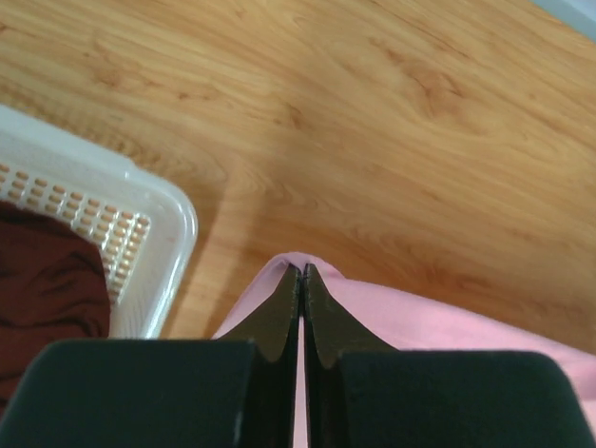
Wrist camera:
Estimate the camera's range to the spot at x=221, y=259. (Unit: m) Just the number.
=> 0.391
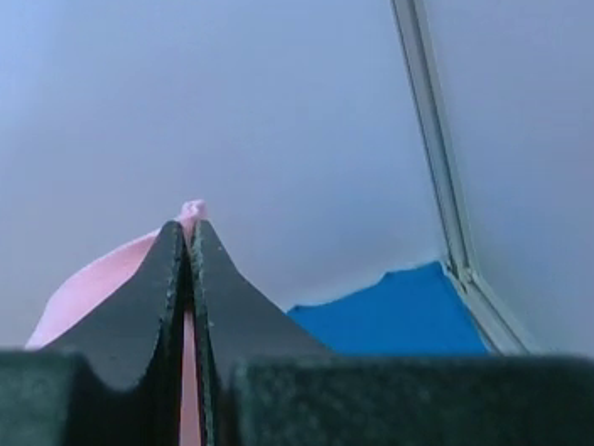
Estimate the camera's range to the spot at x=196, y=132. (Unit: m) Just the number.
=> 0.814
